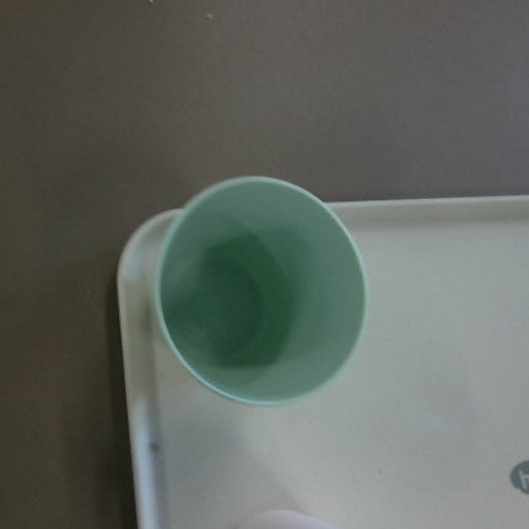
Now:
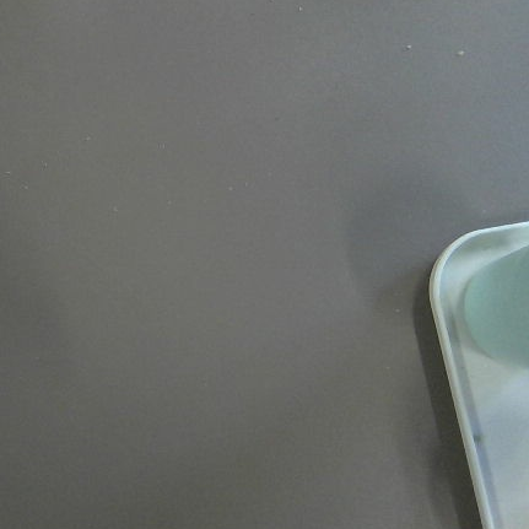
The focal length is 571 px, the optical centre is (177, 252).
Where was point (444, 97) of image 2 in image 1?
[185, 62]
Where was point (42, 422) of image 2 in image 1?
out of view
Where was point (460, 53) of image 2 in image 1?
[212, 16]
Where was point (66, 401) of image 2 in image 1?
out of view
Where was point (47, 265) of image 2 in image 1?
out of view
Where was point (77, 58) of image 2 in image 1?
out of view
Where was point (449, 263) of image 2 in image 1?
[152, 244]
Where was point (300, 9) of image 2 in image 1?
out of view
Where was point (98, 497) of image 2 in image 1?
out of view
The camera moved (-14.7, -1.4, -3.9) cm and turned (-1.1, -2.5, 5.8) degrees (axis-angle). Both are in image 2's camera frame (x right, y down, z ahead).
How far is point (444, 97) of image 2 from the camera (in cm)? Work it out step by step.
Same point in image 1: (185, 62)
Lens distortion: small
Corrected for the turn = (185, 62) rotated by (1.1, 2.5, -5.8) degrees = (190, 48)
Shift in x = 190 - 444 = -254 px
Pixels from centre = 190 - 177 = 13 px
Depth = (focal length * move right - pixels from centre * move ahead) / shift = (571 * (-14.7) - 13 * (-3.9)) / (-254) = (-8393.7 - (-50.7)) / (-254) = -8343 / (-254) = 32.8 cm
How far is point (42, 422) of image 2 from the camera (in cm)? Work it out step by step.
Same point in image 1: out of view, so can't triangulate
Depth ≈ 28.6 cm
